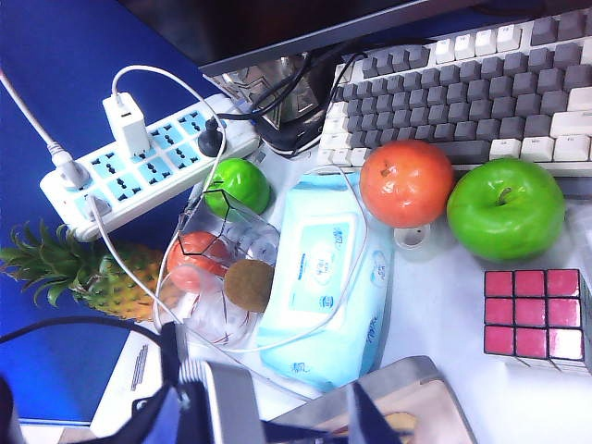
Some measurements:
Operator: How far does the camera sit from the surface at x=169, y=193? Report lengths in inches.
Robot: approximately 21.7 inches
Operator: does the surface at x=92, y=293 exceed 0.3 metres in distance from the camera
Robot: yes
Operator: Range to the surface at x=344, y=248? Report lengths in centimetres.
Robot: approximately 40.1 centimetres
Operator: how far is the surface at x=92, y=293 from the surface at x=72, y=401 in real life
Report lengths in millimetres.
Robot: approximately 193 millimetres
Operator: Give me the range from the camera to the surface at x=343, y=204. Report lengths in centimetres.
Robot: approximately 42.3 centimetres
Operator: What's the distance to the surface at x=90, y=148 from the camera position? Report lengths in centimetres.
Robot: approximately 56.2 centimetres
